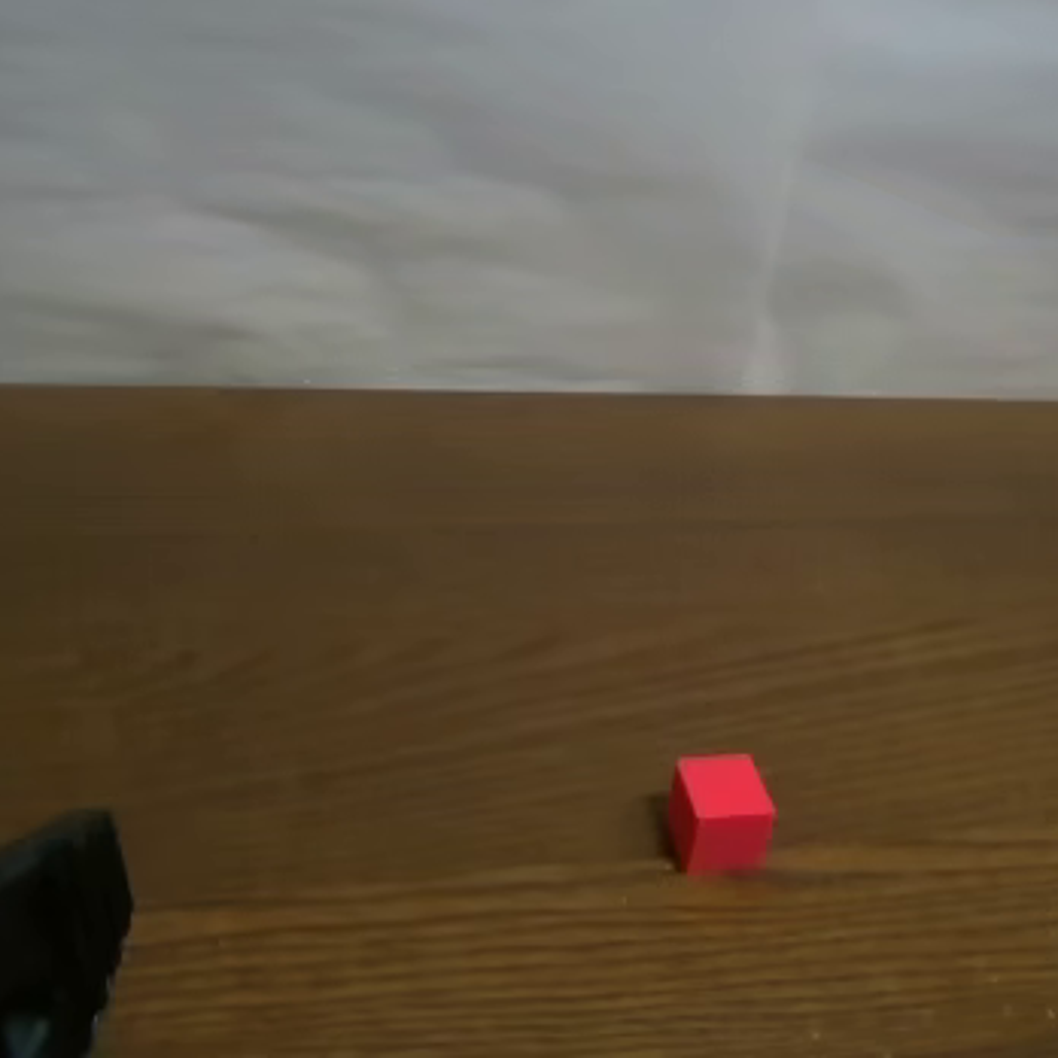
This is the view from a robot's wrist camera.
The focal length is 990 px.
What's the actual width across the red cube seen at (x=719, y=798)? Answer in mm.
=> 33
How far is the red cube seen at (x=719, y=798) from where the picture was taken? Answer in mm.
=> 315
